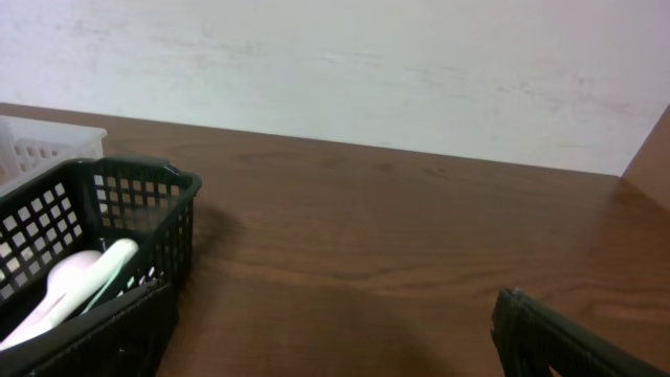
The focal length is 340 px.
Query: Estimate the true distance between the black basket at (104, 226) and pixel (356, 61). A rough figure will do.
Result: 408 millimetres
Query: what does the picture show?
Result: a brown wood-look tabletop against a white wall, with a dark basket holding some pale items and a white basket behind it on the left, and dark gripper fingers at the bottom edge.
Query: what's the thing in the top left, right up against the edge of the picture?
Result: it's a white plastic basket with slots in its sides.
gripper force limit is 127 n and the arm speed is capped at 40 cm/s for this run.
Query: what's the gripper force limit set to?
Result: 127 n
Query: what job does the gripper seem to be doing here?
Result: probably moving items in or out of baskets
